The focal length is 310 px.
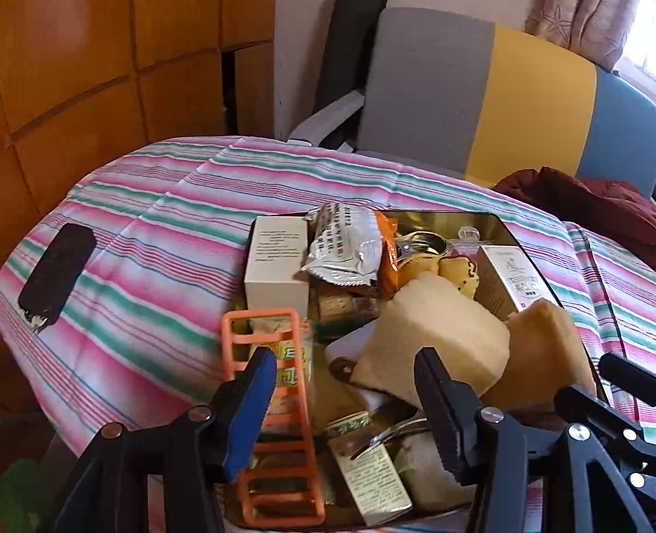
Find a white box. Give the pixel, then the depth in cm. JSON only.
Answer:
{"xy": [275, 265], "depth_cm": 25.0}

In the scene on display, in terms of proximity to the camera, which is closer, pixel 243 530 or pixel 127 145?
pixel 243 530

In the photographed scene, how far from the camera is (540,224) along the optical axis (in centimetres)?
41.1

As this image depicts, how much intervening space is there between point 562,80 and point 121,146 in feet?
4.23

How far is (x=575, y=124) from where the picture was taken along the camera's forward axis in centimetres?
68.8

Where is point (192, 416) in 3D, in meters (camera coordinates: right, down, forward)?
(-0.038, 0.042, 0.075)

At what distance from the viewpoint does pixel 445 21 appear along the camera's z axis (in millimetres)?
714

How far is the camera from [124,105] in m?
0.60

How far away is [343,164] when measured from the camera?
498 mm

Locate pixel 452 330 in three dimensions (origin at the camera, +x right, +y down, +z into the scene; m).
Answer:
(0.064, 0.033, 0.152)

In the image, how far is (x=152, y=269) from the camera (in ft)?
1.04

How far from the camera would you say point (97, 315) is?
0.27 meters

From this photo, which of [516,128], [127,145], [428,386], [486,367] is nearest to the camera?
[428,386]

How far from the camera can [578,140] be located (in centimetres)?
70.6

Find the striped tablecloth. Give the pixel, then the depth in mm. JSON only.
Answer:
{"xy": [158, 220], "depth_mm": 383}

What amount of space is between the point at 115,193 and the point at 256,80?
924mm

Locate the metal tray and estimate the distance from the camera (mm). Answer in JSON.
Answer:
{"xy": [499, 225], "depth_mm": 316}

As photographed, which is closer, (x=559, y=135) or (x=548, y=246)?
(x=548, y=246)

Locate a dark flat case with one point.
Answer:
(59,271)

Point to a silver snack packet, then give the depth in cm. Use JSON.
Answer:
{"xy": [347, 245], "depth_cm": 24.2}

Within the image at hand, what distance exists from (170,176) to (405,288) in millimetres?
469

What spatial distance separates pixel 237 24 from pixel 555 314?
48.76 inches

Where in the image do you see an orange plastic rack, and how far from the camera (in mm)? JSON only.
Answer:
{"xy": [275, 418], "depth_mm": 181}
